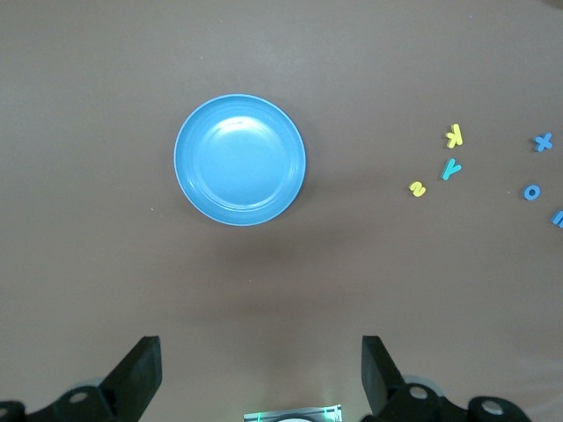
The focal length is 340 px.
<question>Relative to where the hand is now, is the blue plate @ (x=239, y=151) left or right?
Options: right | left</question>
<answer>left</answer>
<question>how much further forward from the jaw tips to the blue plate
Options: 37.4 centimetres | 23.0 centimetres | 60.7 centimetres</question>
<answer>37.4 centimetres</answer>
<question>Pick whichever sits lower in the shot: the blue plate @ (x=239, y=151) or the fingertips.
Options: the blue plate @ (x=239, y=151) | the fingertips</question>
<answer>the fingertips</answer>
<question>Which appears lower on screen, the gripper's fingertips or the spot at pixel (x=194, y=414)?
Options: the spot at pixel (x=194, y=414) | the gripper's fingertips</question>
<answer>the spot at pixel (x=194, y=414)</answer>
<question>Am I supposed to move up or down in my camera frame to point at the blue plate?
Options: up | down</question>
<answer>up</answer>
